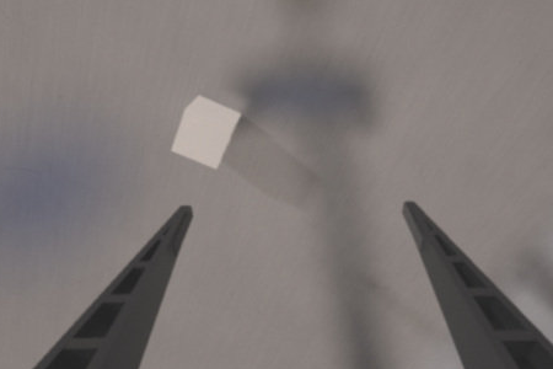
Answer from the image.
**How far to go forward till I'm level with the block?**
approximately 0.031 m

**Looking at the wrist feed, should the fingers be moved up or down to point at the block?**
up

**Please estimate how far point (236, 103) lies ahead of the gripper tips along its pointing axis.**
approximately 0.058 m

